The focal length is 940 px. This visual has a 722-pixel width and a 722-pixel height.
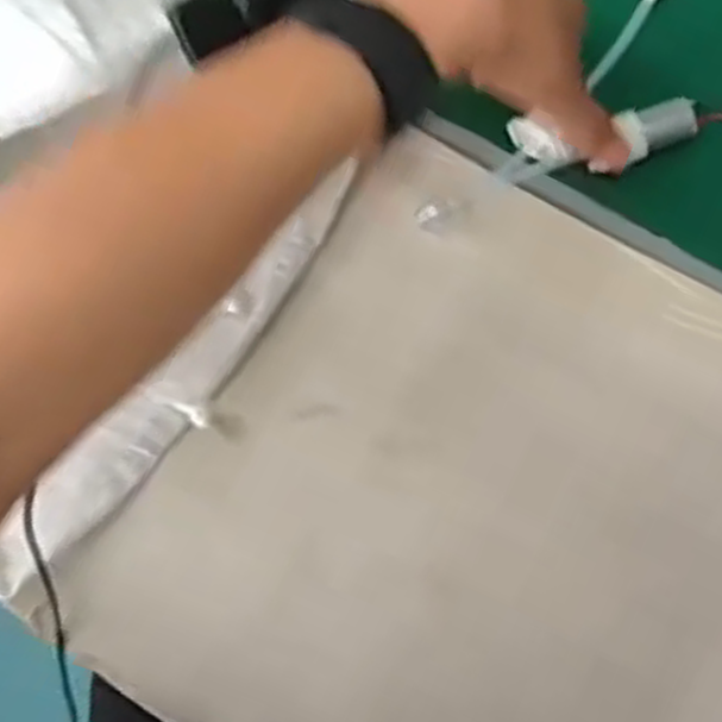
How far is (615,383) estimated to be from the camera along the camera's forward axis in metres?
0.49

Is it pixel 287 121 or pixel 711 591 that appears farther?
pixel 711 591

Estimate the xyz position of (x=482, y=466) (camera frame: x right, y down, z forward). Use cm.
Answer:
(6.7, 5.7, 50.2)

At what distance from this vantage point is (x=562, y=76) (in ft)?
1.38

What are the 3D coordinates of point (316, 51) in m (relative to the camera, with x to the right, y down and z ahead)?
(-0.013, -0.106, 0.332)

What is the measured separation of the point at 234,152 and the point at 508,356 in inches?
8.85

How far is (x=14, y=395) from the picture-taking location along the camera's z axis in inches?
12.11

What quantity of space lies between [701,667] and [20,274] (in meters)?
0.38

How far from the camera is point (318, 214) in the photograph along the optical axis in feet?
1.72

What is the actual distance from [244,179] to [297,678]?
0.28 m

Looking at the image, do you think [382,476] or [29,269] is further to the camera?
[382,476]

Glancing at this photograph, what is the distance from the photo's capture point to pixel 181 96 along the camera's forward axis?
1.002ft

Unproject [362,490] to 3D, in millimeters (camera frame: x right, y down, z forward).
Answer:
(4, 69, 505)

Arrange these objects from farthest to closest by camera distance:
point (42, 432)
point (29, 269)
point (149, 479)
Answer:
point (149, 479)
point (42, 432)
point (29, 269)

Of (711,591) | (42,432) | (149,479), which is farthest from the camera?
(149,479)

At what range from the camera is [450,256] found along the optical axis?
50.5 cm

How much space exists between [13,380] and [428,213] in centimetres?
25.8

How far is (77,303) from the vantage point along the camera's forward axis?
0.31 meters

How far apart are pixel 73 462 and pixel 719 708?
35.7 centimetres

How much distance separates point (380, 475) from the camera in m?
0.51

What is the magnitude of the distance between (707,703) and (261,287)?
0.32 meters

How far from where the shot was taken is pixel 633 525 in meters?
0.49

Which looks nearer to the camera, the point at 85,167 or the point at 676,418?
the point at 85,167
